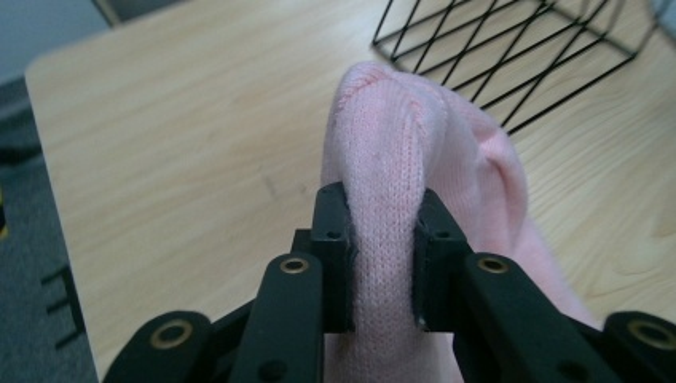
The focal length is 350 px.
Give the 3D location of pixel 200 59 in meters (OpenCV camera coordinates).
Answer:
(-0.140, -0.133, 0.348)

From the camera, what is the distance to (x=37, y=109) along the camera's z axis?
0.326 meters

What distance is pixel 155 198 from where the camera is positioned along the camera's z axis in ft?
0.887

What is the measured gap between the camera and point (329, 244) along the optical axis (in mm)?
76

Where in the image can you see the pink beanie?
(381, 160)

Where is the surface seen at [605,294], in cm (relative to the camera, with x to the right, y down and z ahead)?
(17.0, 6.5, 21.8)

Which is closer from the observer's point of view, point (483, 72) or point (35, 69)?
point (483, 72)

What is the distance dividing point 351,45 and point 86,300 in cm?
31.0

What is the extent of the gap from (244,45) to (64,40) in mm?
1180

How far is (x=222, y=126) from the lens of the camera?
302 mm

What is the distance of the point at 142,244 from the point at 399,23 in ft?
1.045

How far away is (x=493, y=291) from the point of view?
0.063 metres

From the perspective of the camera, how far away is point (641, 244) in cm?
23.3

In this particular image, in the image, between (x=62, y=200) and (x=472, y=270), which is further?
(x=62, y=200)

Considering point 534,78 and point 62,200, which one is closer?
point 62,200

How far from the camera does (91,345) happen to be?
0.720 feet

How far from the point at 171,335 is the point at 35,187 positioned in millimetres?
1364

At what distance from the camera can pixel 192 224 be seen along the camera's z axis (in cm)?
25.8

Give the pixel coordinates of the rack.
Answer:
[510, 48]
